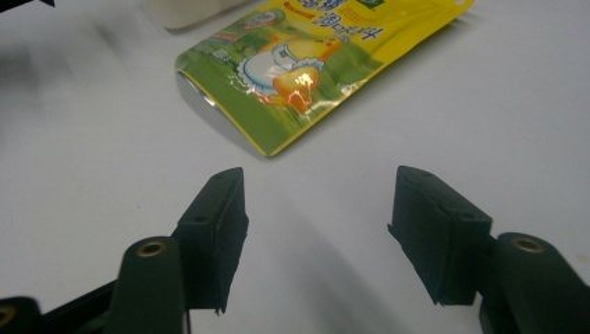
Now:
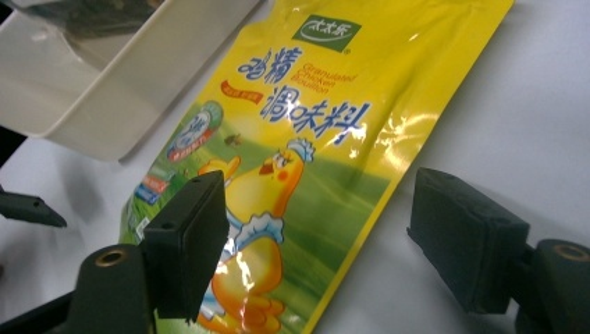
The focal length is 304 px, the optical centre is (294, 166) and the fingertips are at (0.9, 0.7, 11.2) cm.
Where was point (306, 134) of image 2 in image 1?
[344, 34]
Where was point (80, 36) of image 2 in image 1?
out of view
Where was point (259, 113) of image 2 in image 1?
[311, 22]
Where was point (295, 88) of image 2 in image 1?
[339, 15]
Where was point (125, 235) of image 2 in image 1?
[200, 59]
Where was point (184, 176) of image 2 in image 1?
[255, 35]
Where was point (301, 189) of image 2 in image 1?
[338, 52]
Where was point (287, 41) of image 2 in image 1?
out of view
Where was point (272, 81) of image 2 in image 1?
[323, 10]
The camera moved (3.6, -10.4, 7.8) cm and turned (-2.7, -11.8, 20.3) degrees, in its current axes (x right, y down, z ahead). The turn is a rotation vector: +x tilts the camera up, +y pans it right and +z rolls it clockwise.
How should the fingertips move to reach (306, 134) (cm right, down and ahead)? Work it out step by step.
Same point in image 1: (344, 34)
Lens distortion: small
With the camera's turn undone = (344, 34) rotated by (2.7, 11.8, -20.3) degrees = (356, -10)
Shift in y = -10 - 134 = -144 px
Pixels from centre = -10 - 166 = -176 px
Depth = (focal length · move down - pixels from centre · move ahead) / shift = (304 · (-10.4) - (-176) · 7.8) / (-144) = (-3161.6 - (-1372.8)) / (-144) = -1788.8 / (-144) = 12.4 cm
Right of the camera = (x - centre x) · depth / focal length = (306 - 294) · 12.4 / 304 = 0.5 cm
Down from the camera = (y - centre y) · depth / focal length = (134 - 166) · 12.4 / 304 = -1.3 cm
From the fingertips = (right, down, depth) - fingertips = (0.5, -1.3, 12.4) - (0.9, 0.7, 11.2) = (-0.4, -2.0, 1.2) cm
Between the fingers? no
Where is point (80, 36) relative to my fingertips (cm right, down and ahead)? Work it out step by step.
Same point in image 1: out of view, so can't triangulate
Depth ≈ 24.1 cm
Right of the camera ≈ -17.2 cm
Down from the camera ≈ -10.4 cm
From the fingertips = (right, down, depth) - fingertips = (-17.2, -10.4, 24.1) - (0.9, 0.7, 11.2) = (-18.1, -11.1, 12.9) cm
Between the fingers? no
